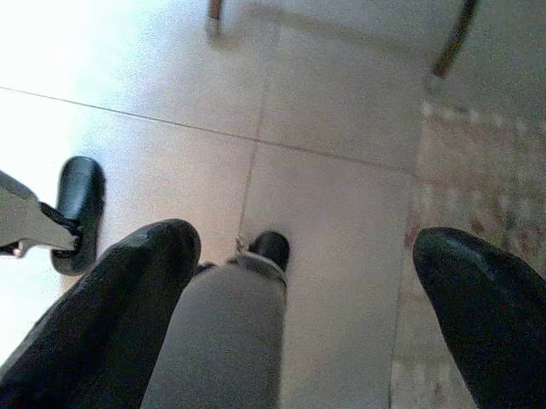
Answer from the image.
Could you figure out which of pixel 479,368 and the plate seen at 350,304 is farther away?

not in view

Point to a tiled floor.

341,145

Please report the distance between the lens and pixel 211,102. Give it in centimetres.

60.6

